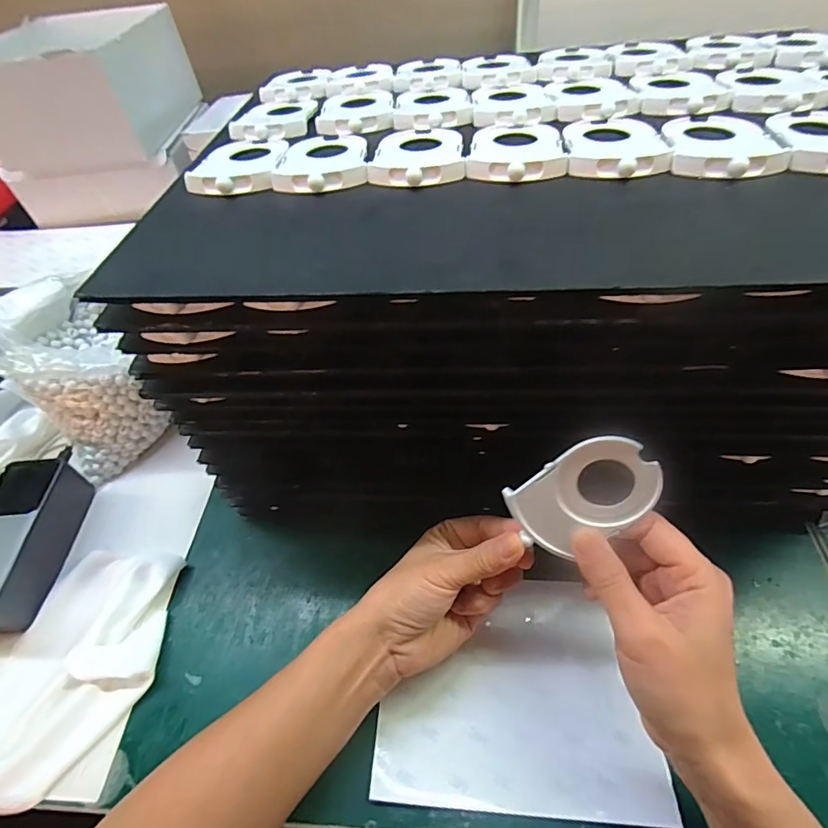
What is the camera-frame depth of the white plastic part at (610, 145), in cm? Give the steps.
Opposite edges: (567, 156), (670, 149)
True size across the view ≈ 6.4 cm
Apparent size = √((670 − 567)² + (156 − 149)²) = 103 px
Focal length ≈ 480 px
Distance = focal length × true size ÷ apparent size = 480 × 6.4 ÷ 103 = 29.8 cm
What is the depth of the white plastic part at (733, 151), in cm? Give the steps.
Opposite edges: (671, 148), (786, 149)
True size across the view ≈ 6.9 cm
Apparent size = √((786 − 671)² + (149 − 148)²) = 115 px
Distance = focal length × true size ÷ apparent size = 480 × 6.9 ÷ 115 = 28.8 cm
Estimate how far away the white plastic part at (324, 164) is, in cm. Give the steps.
Opposite edges: (271, 175), (367, 173)
True size across the view ≈ 6.3 cm
Apparent size = √((367 − 271)² + (175 − 173)²) = 96 px
Distance = focal length × true size ÷ apparent size = 480 × 6.3 ÷ 96 = 31.5 cm
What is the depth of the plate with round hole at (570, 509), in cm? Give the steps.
Opposite edges: (525, 543), (659, 462)
True size across the view ≈ 8.4 cm
Apparent size = √((659 − 525)² + (543 − 462)²) = 157 px
Distance = focal length × true size ÷ apparent size = 480 × 8.4 ÷ 157 = 25.7 cm
